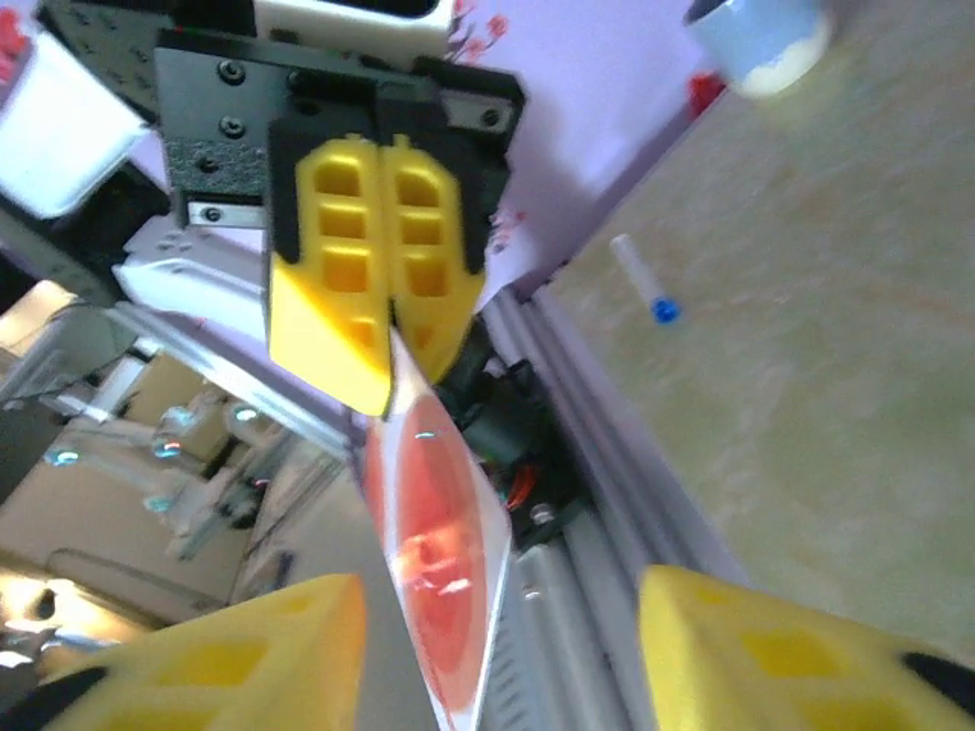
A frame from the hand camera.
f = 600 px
Query: Would a gripper moving from the red-and-pale card near (437, 513) to the small blue-capped tube near (664, 311) need to go leftward in the frame?
A: no
B: yes
Result: A: no
Query: Would shifting the gripper slightly rightward, as seen by the camera, bring it nearer to the small blue-capped tube near (664, 311)?
A: yes
B: no
Result: A: yes
Query: If the camera's near clipping plane were pushed steadily outward, which of the red-and-pale card near (437, 513) or the small blue-capped tube near (664, 311) would get clipped first?
A: the red-and-pale card
B: the small blue-capped tube
Result: A: the red-and-pale card
Query: If you ran a tape measure from the lens to each object, which of the red-and-pale card near (437, 513) or the small blue-capped tube near (664, 311) would give the smaller reading?
A: the red-and-pale card
B: the small blue-capped tube
Result: A: the red-and-pale card
